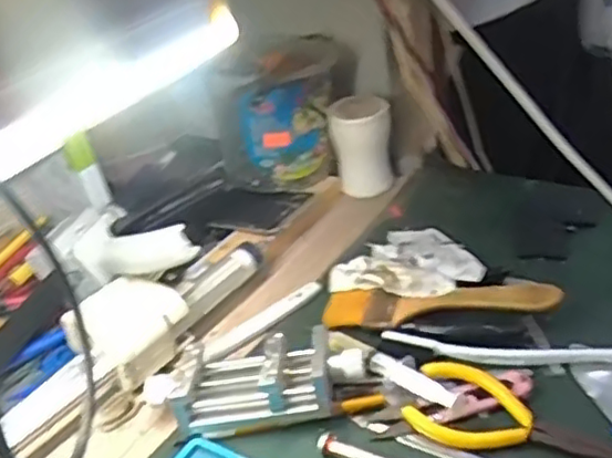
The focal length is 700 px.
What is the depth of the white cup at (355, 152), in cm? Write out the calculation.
Edge pixels: (355, 95), (362, 198)
True size across the view ≈ 9.8 cm
Apparent size = √((362 - 355)² + (198 - 95)²) = 103 px
Distance from the camera = focal length × true size / apparent size = 700 × 9.8 / 103 = 66.6 cm
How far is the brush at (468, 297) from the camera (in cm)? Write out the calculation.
Edge pixels: (323, 311), (563, 297)
True size across the view ≈ 17.3 cm
Apparent size = √((563 - 323)² + (311 - 297)²) = 240 px
Distance from the camera = focal length × true size / apparent size = 700 × 17.3 / 240 = 50.5 cm
